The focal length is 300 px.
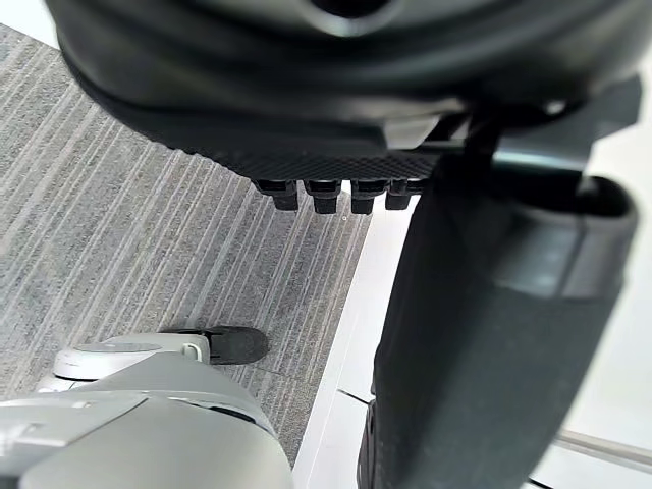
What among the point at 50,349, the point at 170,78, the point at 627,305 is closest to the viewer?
the point at 170,78

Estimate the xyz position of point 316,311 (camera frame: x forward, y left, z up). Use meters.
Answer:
(0.668, 0.057, -0.116)

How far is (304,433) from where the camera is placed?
60.5 centimetres

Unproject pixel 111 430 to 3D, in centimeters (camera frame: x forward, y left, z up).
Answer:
(11.0, 8.5, -6.3)

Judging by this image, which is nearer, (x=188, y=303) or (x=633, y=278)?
(x=633, y=278)

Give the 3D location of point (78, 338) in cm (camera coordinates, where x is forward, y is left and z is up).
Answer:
(51.3, 45.2, -13.7)

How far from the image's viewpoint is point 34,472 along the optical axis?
0.276 feet

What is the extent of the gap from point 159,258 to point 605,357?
25.59 inches

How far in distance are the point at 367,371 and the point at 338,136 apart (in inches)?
18.02

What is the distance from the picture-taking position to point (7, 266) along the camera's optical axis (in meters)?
0.49

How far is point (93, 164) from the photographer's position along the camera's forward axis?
22.48 inches

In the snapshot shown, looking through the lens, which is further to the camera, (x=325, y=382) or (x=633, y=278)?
(x=325, y=382)

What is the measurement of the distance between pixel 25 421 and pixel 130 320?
504 mm

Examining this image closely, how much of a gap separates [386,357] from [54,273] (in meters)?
0.68

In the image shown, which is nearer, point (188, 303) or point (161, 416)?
point (161, 416)

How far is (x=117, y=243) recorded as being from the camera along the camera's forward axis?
0.56 metres

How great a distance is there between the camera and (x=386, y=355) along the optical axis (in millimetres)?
62

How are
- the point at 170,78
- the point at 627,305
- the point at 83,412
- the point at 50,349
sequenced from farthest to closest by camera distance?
the point at 50,349, the point at 627,305, the point at 83,412, the point at 170,78

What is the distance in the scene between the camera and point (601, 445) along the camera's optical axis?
0.17 meters

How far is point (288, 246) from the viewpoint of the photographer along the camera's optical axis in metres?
0.68

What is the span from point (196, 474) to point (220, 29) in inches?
5.08

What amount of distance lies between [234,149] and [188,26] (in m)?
0.02

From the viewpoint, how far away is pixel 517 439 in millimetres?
48
